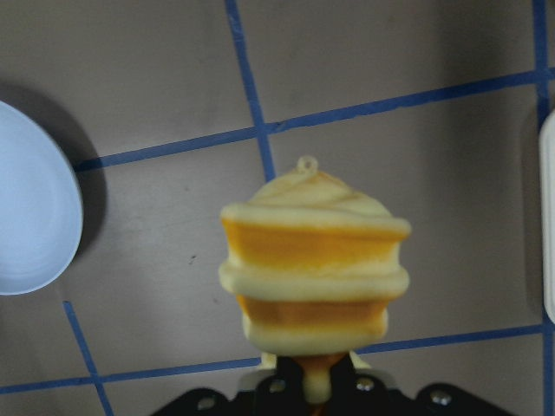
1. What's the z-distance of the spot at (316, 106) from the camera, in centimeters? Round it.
35 centimeters
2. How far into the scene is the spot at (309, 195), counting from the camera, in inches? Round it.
5 inches
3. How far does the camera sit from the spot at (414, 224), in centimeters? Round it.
37 centimeters
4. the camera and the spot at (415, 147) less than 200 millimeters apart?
No
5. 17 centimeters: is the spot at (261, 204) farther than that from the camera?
No
